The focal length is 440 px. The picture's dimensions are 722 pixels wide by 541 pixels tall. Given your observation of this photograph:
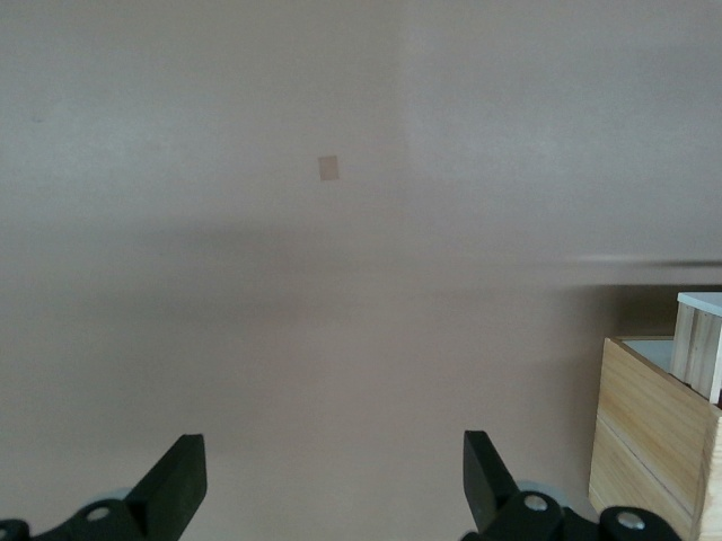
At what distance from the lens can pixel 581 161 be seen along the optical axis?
21.17 inches

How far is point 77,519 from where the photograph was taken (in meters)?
0.102

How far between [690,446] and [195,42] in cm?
69.7

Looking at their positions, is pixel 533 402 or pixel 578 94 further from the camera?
pixel 533 402

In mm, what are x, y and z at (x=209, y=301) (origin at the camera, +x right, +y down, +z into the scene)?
(-212, 36, 596)

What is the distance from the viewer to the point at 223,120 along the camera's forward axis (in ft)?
1.777

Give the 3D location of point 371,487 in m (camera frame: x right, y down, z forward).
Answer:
(0.011, 0.319, 0.654)

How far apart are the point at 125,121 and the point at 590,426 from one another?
749mm

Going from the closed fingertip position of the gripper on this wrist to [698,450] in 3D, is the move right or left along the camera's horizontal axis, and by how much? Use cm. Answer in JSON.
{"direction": "right", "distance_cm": 33.0}

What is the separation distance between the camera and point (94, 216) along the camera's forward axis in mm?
575

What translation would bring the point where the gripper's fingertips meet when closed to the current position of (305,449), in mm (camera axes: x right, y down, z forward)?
(-77, 195, 479)

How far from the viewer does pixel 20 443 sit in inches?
25.90

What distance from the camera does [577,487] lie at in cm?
64.1

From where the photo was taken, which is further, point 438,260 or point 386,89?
point 438,260

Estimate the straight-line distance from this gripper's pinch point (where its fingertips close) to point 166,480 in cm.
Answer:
6.3

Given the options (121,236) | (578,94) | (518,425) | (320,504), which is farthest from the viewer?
(320,504)

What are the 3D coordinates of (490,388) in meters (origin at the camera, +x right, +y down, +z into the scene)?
(0.176, 0.158, 0.610)

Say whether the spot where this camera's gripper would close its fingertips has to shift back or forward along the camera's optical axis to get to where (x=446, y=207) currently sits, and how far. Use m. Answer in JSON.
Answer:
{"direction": "forward", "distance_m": 0.392}

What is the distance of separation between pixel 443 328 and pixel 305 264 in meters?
0.206

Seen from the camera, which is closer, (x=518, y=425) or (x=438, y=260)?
(x=438, y=260)

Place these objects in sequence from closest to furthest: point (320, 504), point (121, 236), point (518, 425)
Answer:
point (121, 236), point (518, 425), point (320, 504)

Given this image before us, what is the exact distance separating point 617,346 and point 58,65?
0.788 metres

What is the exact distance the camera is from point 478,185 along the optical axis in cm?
54.9

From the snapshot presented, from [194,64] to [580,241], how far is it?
53.1cm

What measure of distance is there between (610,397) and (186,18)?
716mm

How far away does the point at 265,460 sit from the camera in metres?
0.650

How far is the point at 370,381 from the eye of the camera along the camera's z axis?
0.614m
